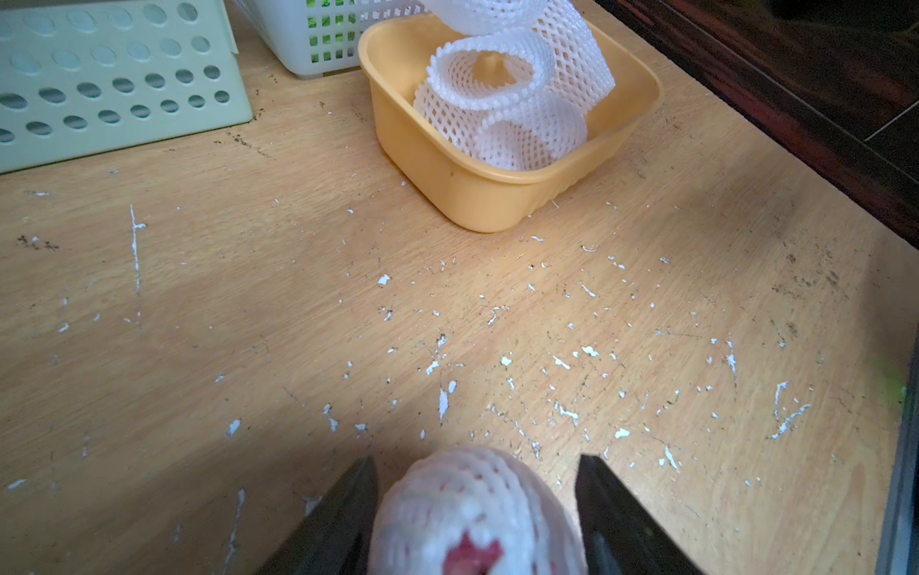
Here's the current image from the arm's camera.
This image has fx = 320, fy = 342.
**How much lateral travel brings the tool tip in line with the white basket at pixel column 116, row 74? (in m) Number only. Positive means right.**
-0.193

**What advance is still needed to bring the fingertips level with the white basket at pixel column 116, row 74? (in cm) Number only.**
14.4

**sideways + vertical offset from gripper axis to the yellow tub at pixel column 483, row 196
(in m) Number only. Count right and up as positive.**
0.008, 0.046

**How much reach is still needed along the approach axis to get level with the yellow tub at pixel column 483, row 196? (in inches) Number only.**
5.6

